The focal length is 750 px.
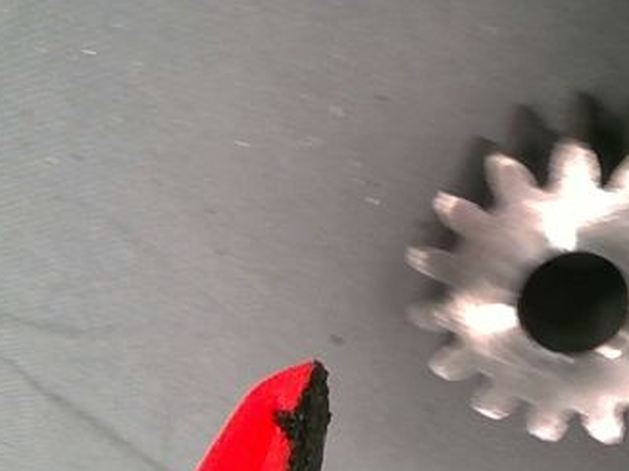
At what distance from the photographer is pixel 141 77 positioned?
123 millimetres

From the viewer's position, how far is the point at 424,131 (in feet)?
0.363

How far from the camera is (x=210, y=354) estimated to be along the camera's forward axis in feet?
0.465

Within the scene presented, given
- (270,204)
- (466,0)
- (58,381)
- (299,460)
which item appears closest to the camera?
(299,460)

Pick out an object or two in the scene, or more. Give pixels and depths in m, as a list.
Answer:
- gear (579, 298): 0.106 m
- mat (110, 39): 0.122 m

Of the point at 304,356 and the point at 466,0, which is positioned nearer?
the point at 466,0

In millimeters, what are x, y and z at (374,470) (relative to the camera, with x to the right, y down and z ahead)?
(11, 44, 141)

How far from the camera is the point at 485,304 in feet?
0.357

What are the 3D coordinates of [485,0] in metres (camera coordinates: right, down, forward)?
(0.023, -0.032, 0.100)

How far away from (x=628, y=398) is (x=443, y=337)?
31 mm

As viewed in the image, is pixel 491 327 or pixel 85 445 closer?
pixel 491 327

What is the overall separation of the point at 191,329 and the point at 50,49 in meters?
0.053

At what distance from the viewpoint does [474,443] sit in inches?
5.16

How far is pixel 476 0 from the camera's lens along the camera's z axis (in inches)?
3.97

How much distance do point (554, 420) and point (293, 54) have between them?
0.069 meters

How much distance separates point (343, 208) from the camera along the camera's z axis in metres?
0.120

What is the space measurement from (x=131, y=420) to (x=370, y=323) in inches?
2.23

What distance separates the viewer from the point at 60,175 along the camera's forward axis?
0.447 feet
